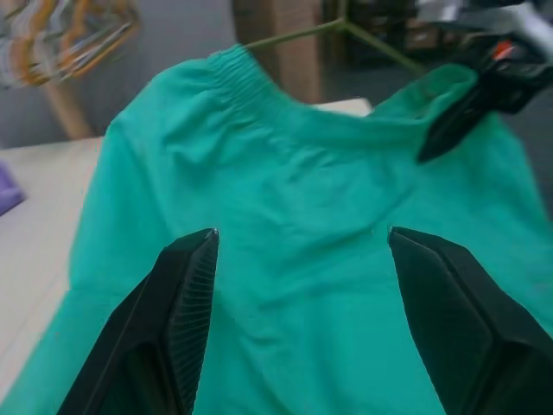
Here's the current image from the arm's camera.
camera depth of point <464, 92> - 25.1 cm
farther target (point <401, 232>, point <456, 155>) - Point <456, 155>
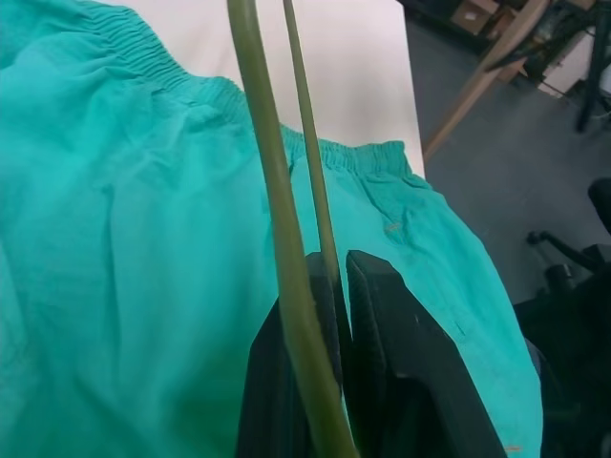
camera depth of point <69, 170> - 16.2 cm
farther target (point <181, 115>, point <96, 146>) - Point <181, 115>
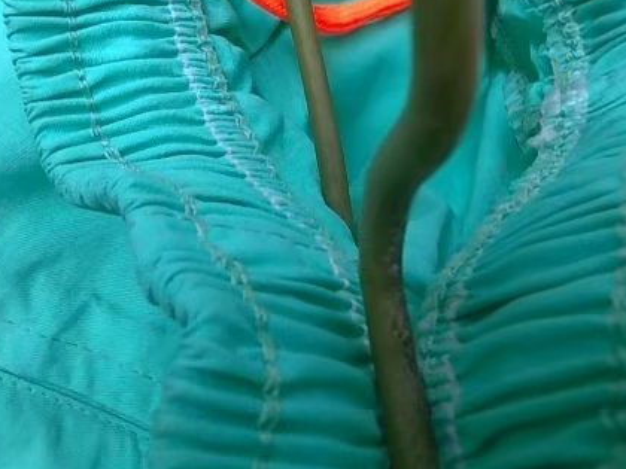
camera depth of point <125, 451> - 11.2 cm
